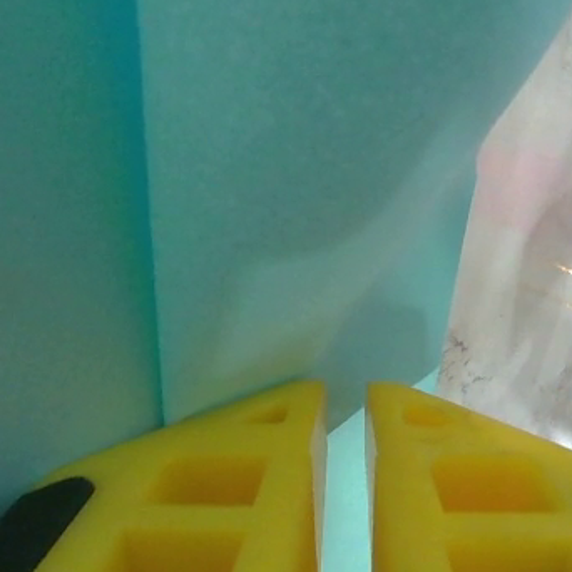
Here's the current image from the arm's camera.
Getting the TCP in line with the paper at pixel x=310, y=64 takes 0.004 metres left and 0.051 metres up.
